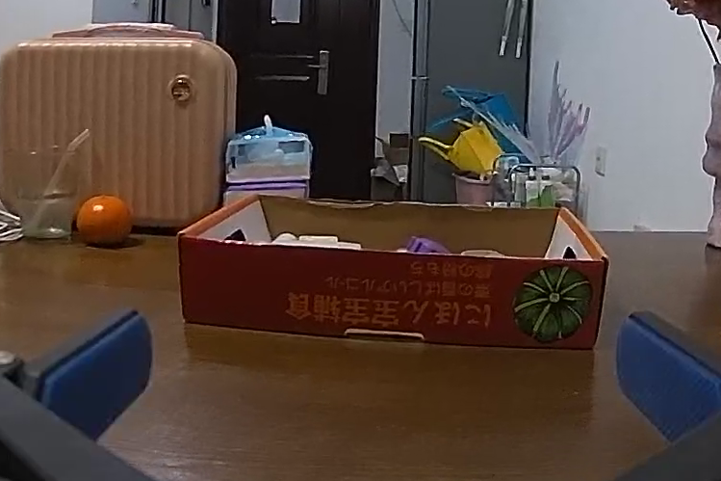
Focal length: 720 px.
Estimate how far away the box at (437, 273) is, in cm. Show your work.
Actual size ≈ 32.6 cm
Endpoints: (179, 262), (604, 281)
Size in the image = √((604 − 179)² + (281 − 262)²) = 425 px
Depth = focal length × actual size / size in the image = 720 × 32.6 / 425 = 55.2 cm
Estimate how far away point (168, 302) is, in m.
0.595
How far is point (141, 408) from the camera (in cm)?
39.2
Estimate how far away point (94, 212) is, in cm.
76.6
